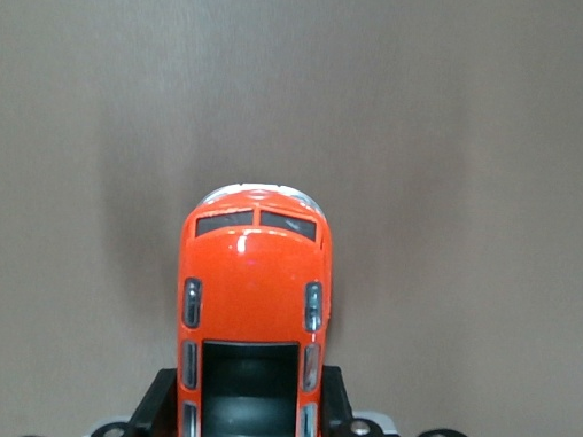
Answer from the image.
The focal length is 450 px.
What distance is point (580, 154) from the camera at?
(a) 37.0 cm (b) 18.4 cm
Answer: b
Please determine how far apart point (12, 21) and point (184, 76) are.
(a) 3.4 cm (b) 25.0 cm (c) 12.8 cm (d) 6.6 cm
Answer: d
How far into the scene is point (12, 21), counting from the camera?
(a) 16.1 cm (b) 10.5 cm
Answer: a
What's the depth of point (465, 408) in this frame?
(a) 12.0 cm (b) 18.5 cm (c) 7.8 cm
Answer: b
